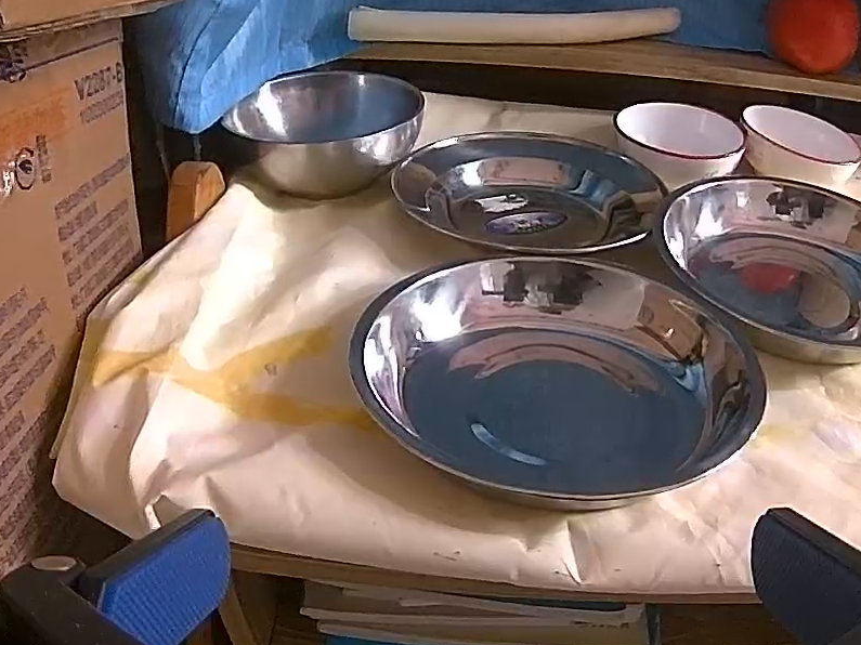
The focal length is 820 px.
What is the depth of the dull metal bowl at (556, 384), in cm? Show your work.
Physical span ~ 16.3 cm
Opposite edges: (352, 339), (757, 425)
Apparent span = sqrt((757 - 352)**2 + (425 - 339)**2) = 414 px
Distance from the camera = focal length * physical span / apparent span = 820 * 16.3 / 414 = 32.3 cm
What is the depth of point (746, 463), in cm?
30.9
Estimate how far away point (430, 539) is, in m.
0.267
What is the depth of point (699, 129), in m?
0.547
